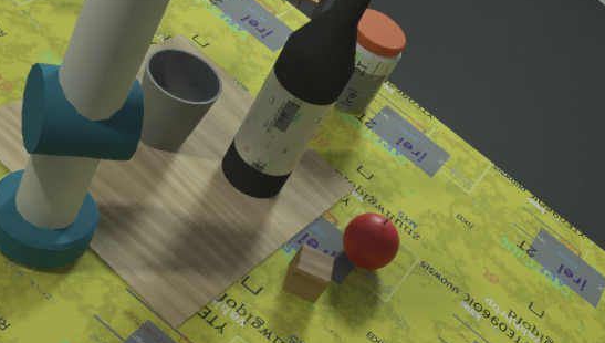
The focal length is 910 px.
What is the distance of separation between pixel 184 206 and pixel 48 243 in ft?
0.606

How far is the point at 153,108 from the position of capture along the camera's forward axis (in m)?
0.971

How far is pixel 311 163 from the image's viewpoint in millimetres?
1113

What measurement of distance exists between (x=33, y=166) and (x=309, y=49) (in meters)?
0.288

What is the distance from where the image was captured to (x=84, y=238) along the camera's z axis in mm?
844

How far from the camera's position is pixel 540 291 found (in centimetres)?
114.0

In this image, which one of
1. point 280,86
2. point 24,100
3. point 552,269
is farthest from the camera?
point 552,269

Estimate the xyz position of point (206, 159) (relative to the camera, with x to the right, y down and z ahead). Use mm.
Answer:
(-109, -13, 1036)

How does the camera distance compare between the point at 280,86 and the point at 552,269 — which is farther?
the point at 552,269

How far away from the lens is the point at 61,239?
83.0cm

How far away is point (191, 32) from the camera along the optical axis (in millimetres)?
1192

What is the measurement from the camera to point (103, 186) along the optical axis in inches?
37.12

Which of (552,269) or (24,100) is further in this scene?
(552,269)

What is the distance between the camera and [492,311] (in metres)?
1.075

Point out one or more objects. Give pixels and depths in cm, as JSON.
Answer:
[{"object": "cube", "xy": [309, 273], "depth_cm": 93.3}, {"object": "cup", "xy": [181, 82], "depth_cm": 102.9}, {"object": "bottle", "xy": [301, 89], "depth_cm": 92.3}]

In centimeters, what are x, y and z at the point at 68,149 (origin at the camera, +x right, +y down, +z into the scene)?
(-19.1, -1.7, 75.0)

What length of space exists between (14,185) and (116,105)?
171mm

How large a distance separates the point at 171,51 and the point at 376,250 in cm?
31.1
